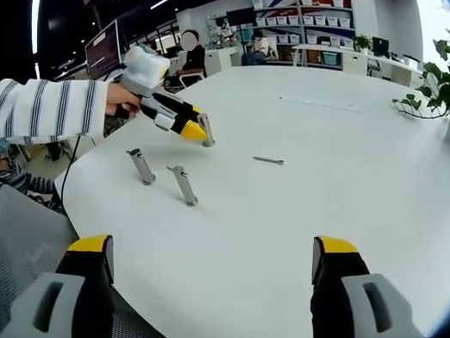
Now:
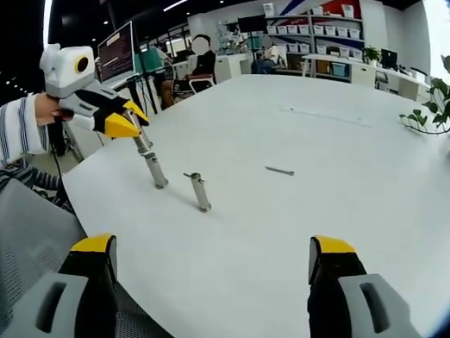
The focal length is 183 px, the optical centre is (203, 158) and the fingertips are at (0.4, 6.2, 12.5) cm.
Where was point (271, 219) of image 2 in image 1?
[259, 212]
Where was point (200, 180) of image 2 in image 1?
[183, 173]
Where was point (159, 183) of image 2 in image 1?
[146, 179]
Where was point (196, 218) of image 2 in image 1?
[183, 213]
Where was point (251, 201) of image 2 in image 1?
[239, 193]
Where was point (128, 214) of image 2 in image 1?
[117, 212]
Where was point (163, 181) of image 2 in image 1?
[150, 177]
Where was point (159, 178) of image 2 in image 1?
[146, 174]
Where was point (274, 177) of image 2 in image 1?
[263, 167]
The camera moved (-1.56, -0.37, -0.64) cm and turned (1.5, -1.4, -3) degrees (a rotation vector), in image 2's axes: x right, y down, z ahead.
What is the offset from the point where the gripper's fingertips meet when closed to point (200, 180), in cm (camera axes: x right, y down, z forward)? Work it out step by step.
Match in image 1: (183, 173)
Lens distortion: small
With the camera's turn undone = (183, 173) rotated by (-1.5, 1.4, 3) degrees = (187, 177)
Shift in x = 187 - 200 = -13 px
Pixels from centre = 187 - 203 = -16 px
Depth = (focal length * move right - pixels from centre * move ahead) / shift = (183 * (-1.56) - (-16) * (-0.64)) / (-13) = (-285.48 - 10.24) / (-13) = -295.72 / (-13) = 22.7 cm
Right of the camera = (x - centre x) * depth / focal length = (200 - 203) * 22.7 / 183 = -0.4 cm
Down from the camera = (y - centre y) * depth / focal length = (180 - 158) * 22.7 / 183 = 2.7 cm
From the fingertips = (right, down, depth) - fingertips = (-0.4, 2.7, 22.7) - (0.4, 6.2, 12.5) = (-0.8, -3.5, 10.2) cm
Between the fingers? no
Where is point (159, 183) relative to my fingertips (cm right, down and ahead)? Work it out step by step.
Match in image 1: (146, 179)
Lens distortion: small
With the camera's turn undone = (146, 179) rotated by (-1.5, 1.4, 3) degrees = (150, 181)
Shift in x = 150 - 159 = -9 px, too small to triangulate
Depth by eye ≈ 31.5 cm
Right of the camera ≈ -7.7 cm
Down from the camera ≈ 4.4 cm
From the fingertips = (right, down, depth) - fingertips = (-7.7, 4.4, 31.5) - (0.4, 6.2, 12.5) = (-8.1, -1.8, 19.0) cm
Between the fingers? no
